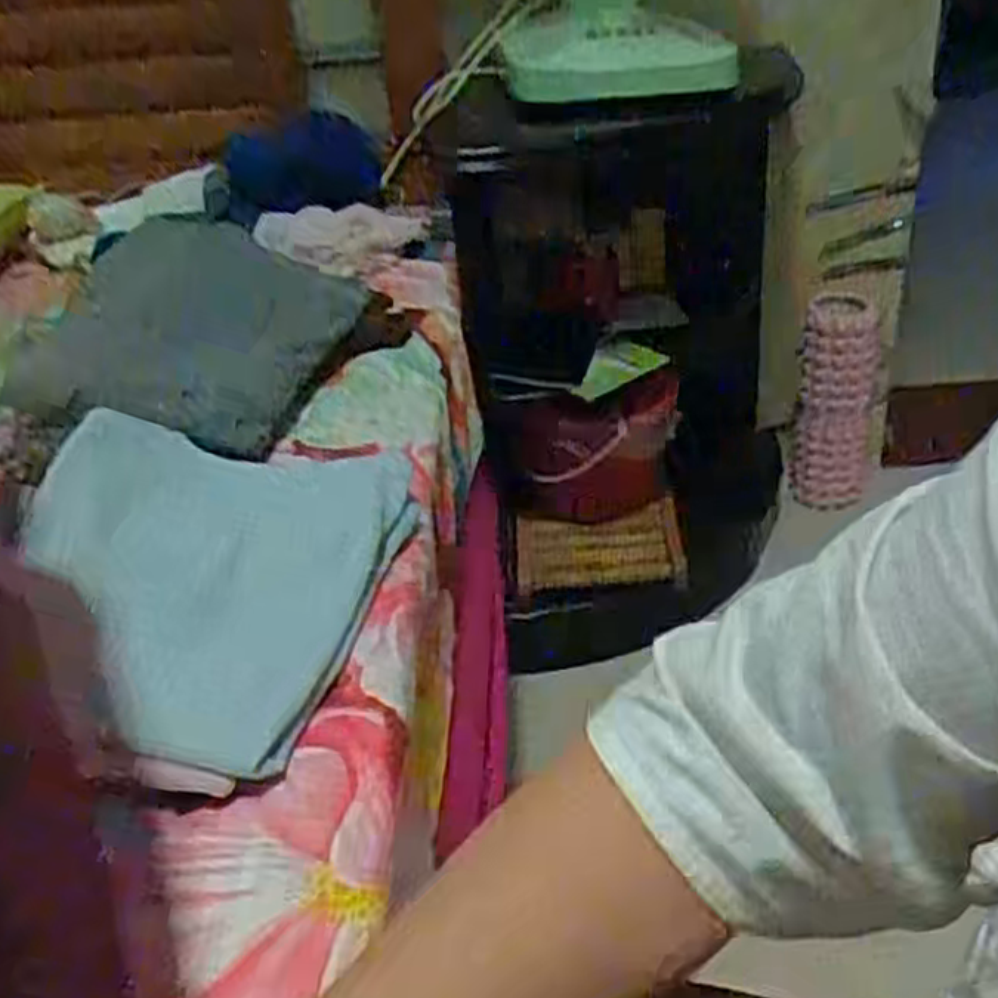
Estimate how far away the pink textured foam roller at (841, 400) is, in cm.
160.1
